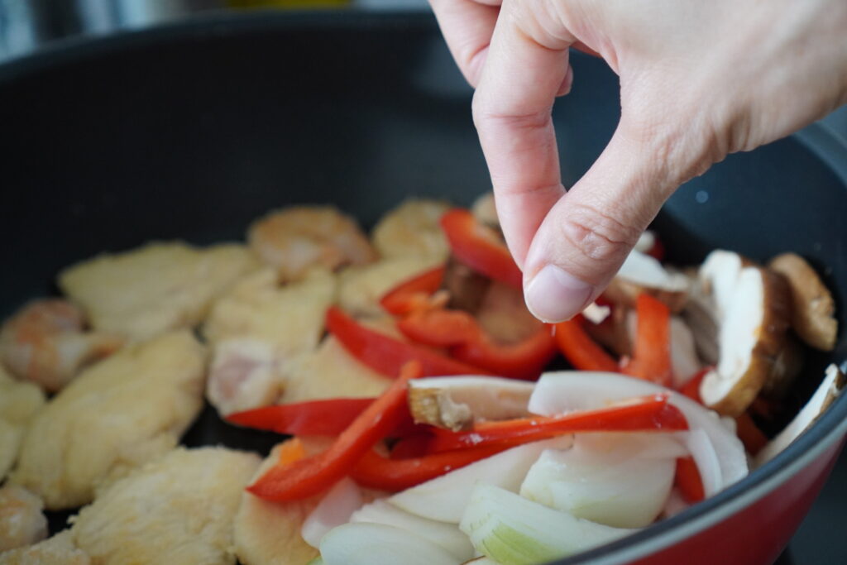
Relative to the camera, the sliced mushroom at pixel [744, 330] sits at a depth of 34.2 centimeters.
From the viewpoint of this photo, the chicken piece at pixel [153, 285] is 41.9 centimeters away.
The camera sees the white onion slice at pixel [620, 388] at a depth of 32.8 centimeters.
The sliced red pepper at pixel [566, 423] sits 31.4 centimeters from the camera.
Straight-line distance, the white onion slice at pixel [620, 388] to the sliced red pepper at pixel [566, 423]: 2.3 centimeters.
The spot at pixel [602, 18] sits 25.9 centimeters from the camera.
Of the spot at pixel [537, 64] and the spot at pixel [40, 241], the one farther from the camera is the spot at pixel [40, 241].
